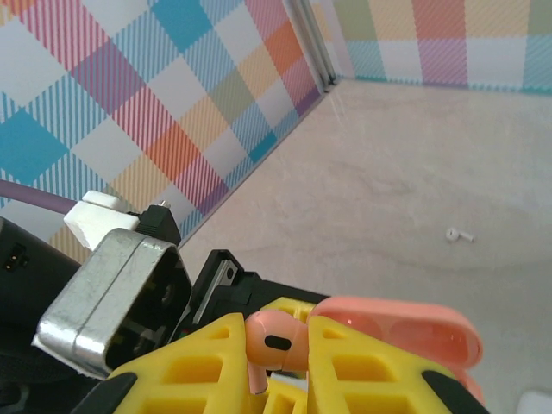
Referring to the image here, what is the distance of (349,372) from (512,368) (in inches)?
14.15

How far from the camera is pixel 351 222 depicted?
20.69 inches

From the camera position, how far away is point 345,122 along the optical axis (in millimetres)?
692

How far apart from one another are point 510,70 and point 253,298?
621 mm

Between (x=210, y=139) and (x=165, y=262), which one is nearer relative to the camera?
(x=165, y=262)

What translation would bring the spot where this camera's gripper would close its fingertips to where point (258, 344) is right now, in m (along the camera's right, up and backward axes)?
(-0.005, 0.002, 0.010)

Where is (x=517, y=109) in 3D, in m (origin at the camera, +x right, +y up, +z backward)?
(0.381, 0.154, -0.522)

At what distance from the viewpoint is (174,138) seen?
2.205 ft

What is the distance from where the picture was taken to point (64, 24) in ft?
1.652

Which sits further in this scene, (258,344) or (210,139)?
(210,139)

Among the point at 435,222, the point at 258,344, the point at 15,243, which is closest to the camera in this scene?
the point at 258,344

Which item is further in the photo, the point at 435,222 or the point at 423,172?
the point at 423,172

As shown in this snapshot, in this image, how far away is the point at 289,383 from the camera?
0.135m

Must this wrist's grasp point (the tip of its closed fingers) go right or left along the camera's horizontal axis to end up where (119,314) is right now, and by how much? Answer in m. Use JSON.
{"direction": "left", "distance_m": 0.044}

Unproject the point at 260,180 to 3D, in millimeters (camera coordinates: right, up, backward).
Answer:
(-24, 56, -694)

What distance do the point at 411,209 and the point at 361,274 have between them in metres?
0.124

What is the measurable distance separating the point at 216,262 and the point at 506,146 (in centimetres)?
49.7

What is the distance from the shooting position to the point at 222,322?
0.281 feet

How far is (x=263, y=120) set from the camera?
79.7 cm

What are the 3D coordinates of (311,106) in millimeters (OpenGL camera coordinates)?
(95, 242, -807)

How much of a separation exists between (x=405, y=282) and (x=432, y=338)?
334 mm

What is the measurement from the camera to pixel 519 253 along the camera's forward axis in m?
0.391

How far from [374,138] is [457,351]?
0.552m

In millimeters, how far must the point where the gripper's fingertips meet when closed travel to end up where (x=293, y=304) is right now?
56

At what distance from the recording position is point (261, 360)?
0.084 m

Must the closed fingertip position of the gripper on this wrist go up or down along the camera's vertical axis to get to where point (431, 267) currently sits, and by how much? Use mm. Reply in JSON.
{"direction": "down", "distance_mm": 40}

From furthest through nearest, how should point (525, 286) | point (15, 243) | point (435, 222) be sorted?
point (435, 222), point (525, 286), point (15, 243)
